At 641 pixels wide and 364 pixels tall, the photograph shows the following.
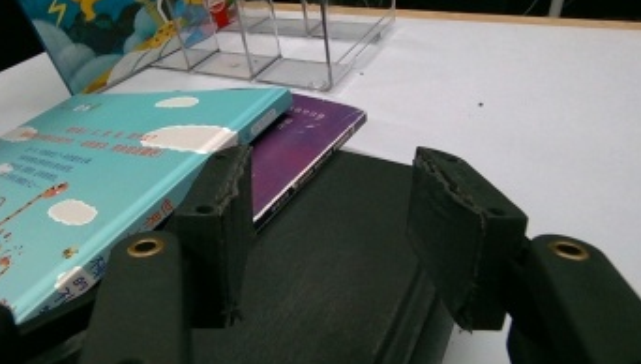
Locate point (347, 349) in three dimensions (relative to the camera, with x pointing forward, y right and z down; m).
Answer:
(0.131, 0.008, 0.053)

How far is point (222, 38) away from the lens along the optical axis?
0.453 meters

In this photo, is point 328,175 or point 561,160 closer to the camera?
point 328,175

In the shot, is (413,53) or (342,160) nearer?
(342,160)

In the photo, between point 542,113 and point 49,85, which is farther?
point 49,85

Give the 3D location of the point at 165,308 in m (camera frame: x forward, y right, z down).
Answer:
(0.056, -0.021, 0.017)

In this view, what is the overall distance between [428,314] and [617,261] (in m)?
0.108

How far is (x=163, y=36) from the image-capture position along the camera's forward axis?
0.420m

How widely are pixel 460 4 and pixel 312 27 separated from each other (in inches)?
58.32

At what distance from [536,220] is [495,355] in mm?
78

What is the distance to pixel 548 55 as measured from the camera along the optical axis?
1.103 feet

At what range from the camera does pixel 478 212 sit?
7.5 centimetres

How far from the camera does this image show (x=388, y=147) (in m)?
0.269

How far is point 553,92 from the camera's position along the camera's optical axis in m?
0.293

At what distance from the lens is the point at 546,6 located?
164.0cm

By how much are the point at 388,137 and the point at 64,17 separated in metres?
0.297

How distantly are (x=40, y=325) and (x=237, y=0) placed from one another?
31.3 cm

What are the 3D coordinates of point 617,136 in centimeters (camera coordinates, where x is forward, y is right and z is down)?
(25.1, 17.8, -2.8)

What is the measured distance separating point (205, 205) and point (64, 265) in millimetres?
87

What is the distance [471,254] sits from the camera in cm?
7.7

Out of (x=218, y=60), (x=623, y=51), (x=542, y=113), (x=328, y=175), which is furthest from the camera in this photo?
(x=218, y=60)

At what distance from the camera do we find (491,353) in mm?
164

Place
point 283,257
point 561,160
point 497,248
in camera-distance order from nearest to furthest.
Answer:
point 497,248 < point 283,257 < point 561,160
